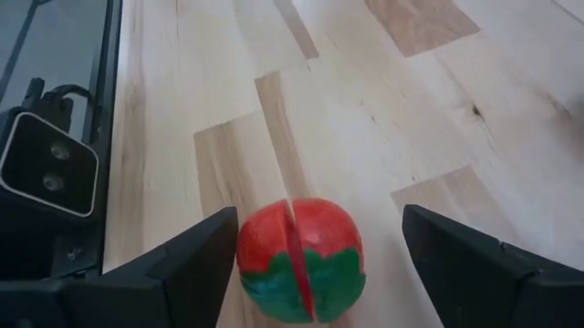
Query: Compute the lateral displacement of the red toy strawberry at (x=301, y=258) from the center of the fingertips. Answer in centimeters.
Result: Left by 0.8 cm.
